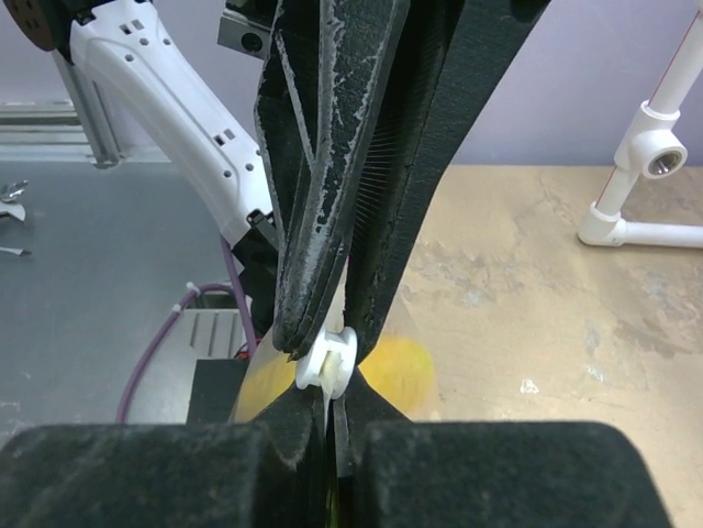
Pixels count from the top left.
Estimate depth: the surface at (543, 404). Report lengths in m. No need to be exact.
About 0.44 m.
which is nearer, the surface at (473, 223) or the surface at (287, 345)
The surface at (287, 345).
What's nearer the camera in this picture, the surface at (346, 186) or the surface at (462, 389)?
The surface at (346, 186).
Depth-wise, which is further back, the surface at (278, 109) or the surface at (104, 243)?
The surface at (104, 243).
